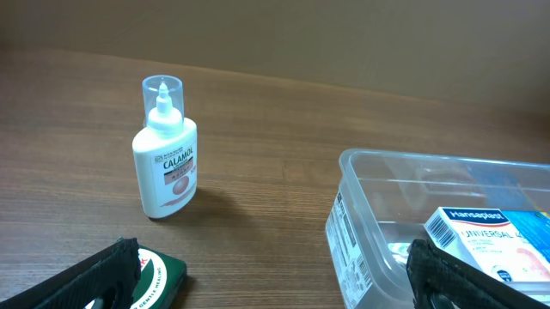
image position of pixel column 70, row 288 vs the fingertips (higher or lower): lower
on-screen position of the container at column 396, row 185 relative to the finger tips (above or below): above
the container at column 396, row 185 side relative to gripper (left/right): right
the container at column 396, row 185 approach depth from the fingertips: 175 millimeters
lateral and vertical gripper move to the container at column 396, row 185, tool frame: right: 126 millimeters / down: 84 millimeters
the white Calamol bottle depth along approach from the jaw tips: 140 millimeters
